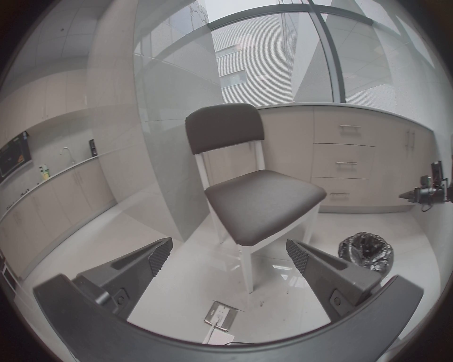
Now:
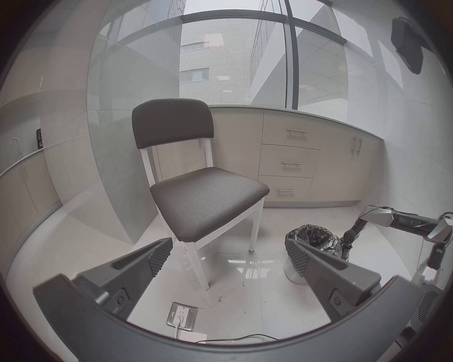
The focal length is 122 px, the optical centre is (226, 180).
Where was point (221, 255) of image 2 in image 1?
[268, 259]
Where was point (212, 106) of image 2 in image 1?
[260, 108]
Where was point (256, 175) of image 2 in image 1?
[309, 177]
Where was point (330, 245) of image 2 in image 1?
[382, 256]
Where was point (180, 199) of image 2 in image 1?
[236, 203]
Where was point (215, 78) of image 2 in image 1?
[253, 79]
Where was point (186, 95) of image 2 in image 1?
[228, 100]
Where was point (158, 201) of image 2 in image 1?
[214, 204]
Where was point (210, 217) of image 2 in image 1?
[268, 221]
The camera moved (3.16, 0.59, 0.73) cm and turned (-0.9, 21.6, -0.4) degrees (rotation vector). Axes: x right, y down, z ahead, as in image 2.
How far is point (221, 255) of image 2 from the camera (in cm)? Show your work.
Same point in image 1: (268, 259)
Lens distortion: too large to triangulate
Depth by eye: about 64.0 cm
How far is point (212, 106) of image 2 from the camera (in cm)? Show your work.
Same point in image 1: (260, 108)
Lens distortion: too large to triangulate
Depth by eye: about 68.2 cm
